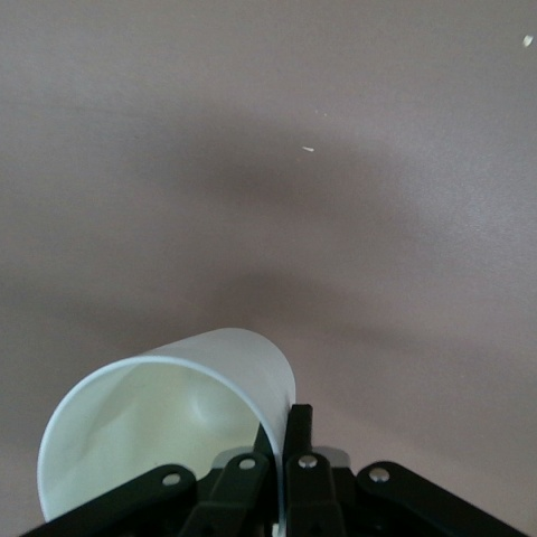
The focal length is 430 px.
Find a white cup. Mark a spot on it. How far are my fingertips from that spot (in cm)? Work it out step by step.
Where the fingertips would meet: pixel (287, 428), depth ≈ 16.4 cm
White cup: pixel (187, 402), depth ≈ 21.5 cm
Forward = object depth − fingertip depth = 21.5 − 16.4 = 5.1 cm
Right of the fingertips ≈ -5.3 cm
Down from the fingertips ≈ 0.6 cm
Total distance = √(forward² + right² + down²) = √(5.1² + (-5.3)² + 0.6²) = 7.4 cm
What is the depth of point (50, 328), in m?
0.284
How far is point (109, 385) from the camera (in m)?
0.162
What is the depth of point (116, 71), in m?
0.248
